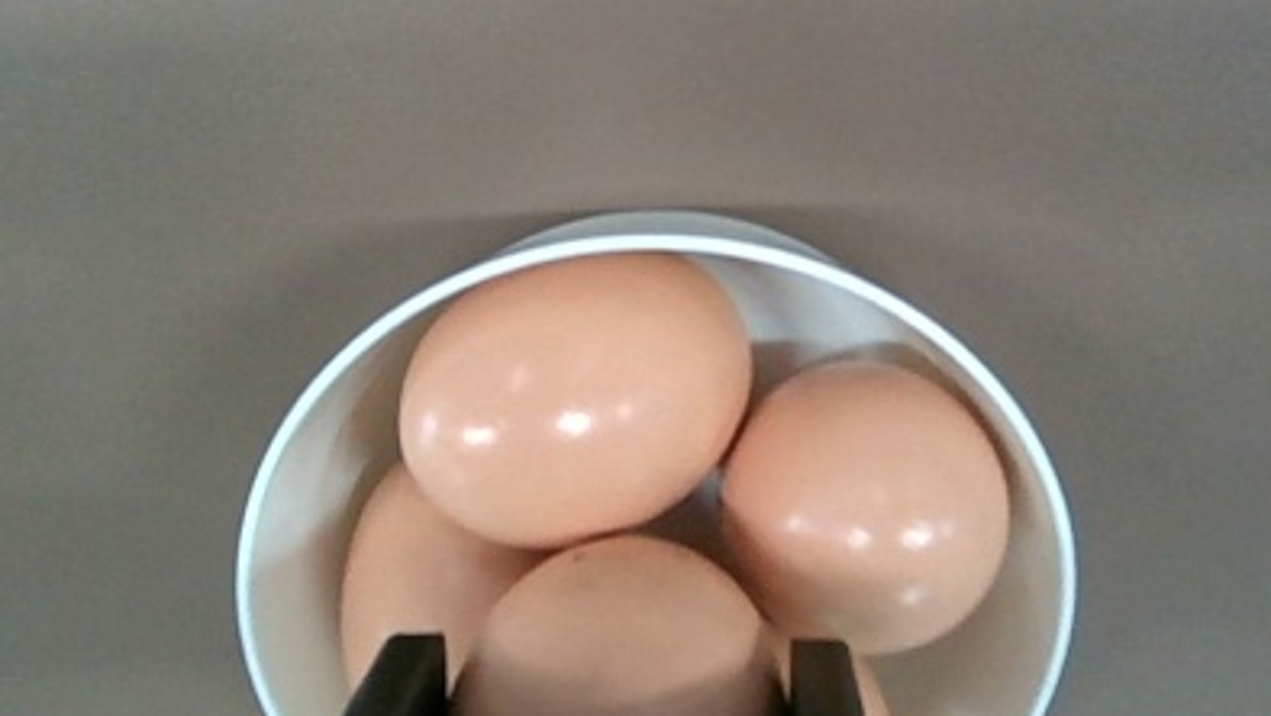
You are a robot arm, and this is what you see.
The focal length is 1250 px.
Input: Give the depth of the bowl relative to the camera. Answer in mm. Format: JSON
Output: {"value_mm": 190}
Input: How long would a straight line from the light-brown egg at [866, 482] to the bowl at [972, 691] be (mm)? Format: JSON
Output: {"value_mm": 43}
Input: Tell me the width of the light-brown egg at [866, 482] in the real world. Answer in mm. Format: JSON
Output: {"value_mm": 40}
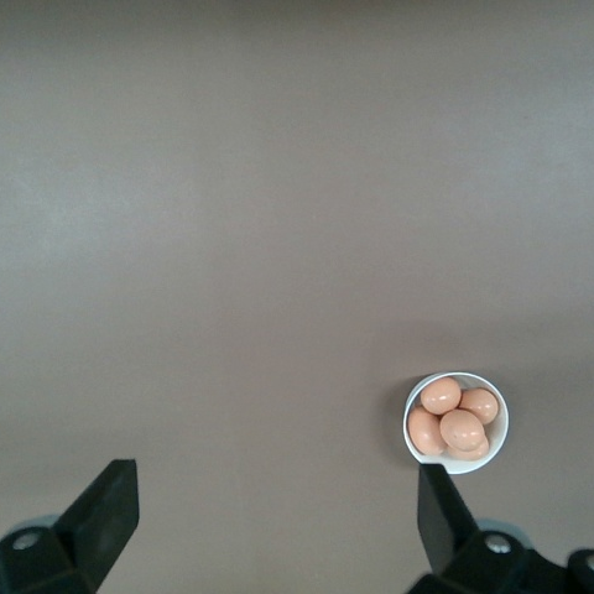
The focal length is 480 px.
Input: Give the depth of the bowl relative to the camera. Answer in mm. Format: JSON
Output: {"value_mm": 540}
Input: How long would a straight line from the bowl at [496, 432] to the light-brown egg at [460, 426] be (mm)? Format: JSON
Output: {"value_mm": 57}
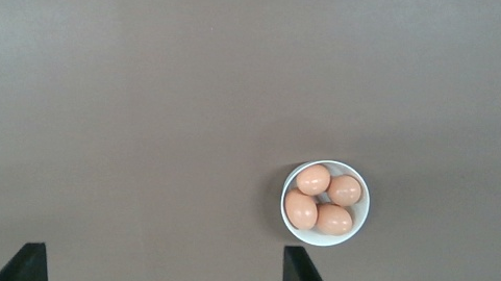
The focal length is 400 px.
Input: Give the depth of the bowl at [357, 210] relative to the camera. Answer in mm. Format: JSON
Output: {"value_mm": 545}
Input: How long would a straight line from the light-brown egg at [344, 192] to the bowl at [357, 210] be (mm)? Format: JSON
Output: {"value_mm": 39}
